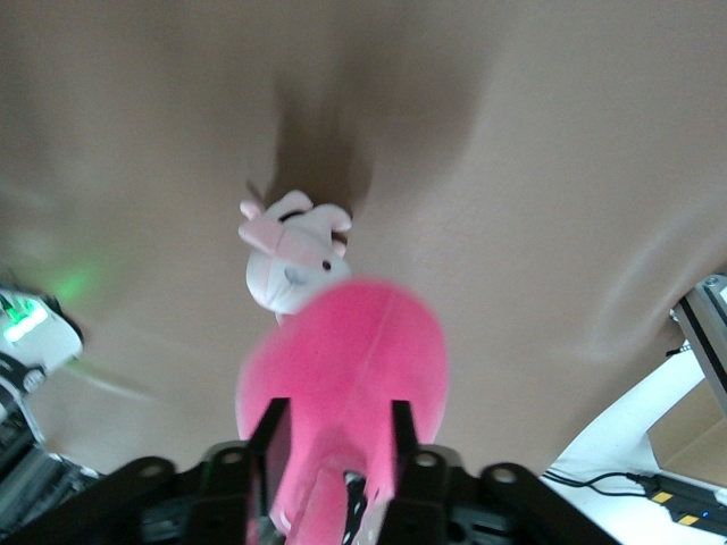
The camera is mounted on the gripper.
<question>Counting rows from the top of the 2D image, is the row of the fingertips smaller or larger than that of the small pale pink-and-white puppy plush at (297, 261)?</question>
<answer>larger</answer>
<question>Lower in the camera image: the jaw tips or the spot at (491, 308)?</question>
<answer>the jaw tips</answer>
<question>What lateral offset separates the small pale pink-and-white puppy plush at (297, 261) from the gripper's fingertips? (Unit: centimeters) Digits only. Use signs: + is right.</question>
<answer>-6.5</answer>
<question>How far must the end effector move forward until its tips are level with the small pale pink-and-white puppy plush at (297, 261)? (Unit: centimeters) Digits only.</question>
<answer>31.4</answer>
